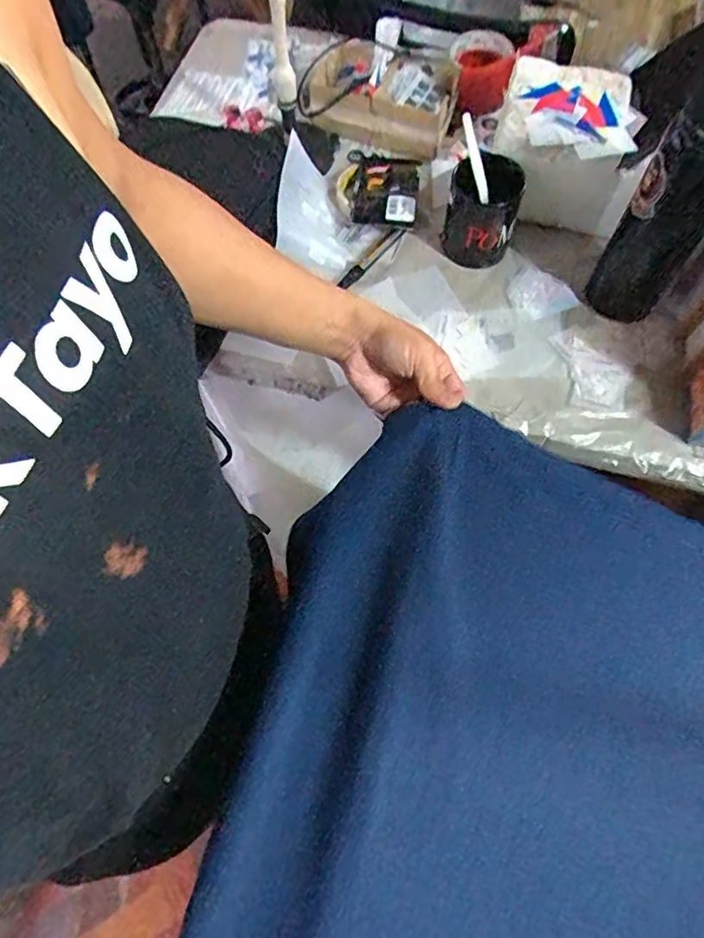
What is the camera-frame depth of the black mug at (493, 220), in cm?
69.5
